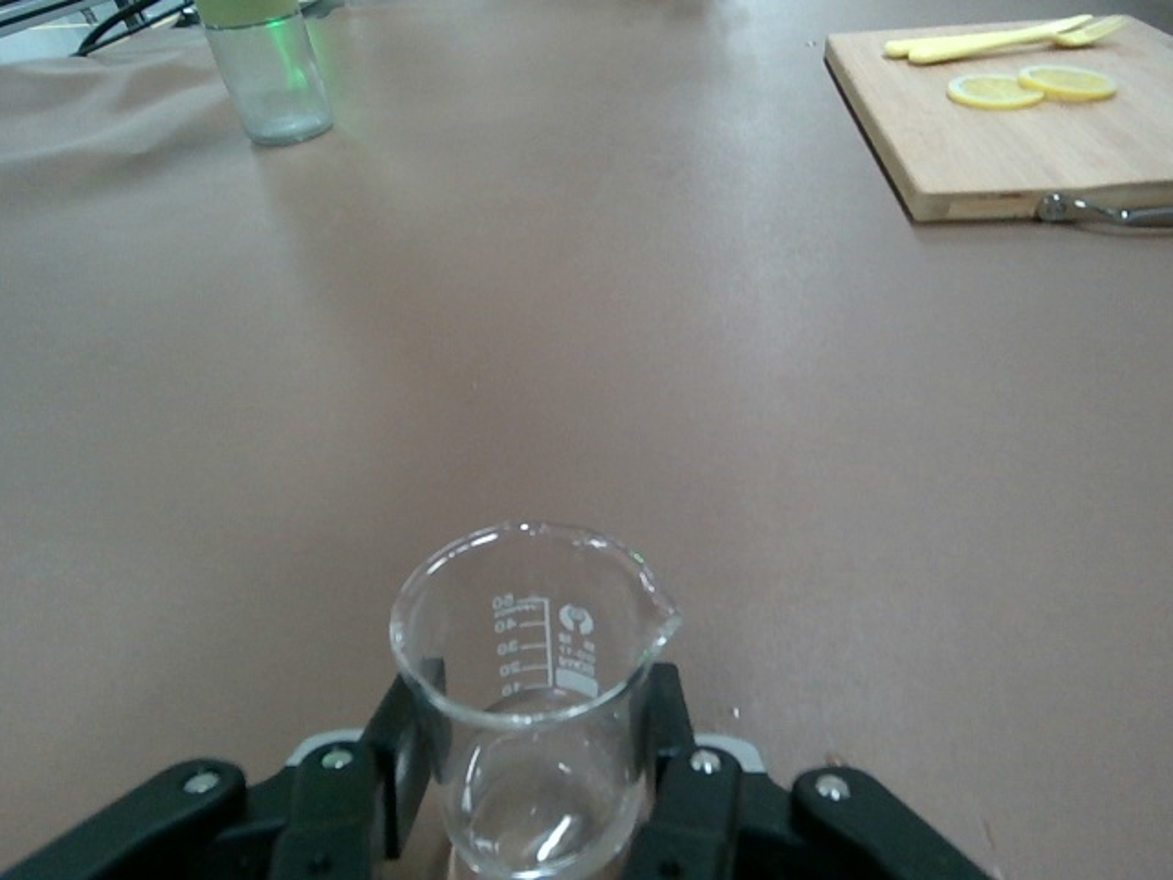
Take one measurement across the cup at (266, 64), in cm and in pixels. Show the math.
Real span ≈ 6.8 cm
Opposite edges: (224, 78), (312, 51)
Span in pixels = √((312 - 224)² + (78 - 51)²) = 92 px
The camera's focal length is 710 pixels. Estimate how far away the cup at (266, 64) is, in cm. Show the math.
Distance from the camera = focal length · real span / span in pixels = 710 · 6.8 / 92 = 52.5 cm
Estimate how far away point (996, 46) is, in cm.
51.4
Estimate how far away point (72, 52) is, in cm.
87.8
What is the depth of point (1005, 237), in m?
0.355
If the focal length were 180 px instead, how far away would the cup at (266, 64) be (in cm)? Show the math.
Distance from the camera = focal length · real span / span in pixels = 180 · 6.8 / 92 = 13.3 cm
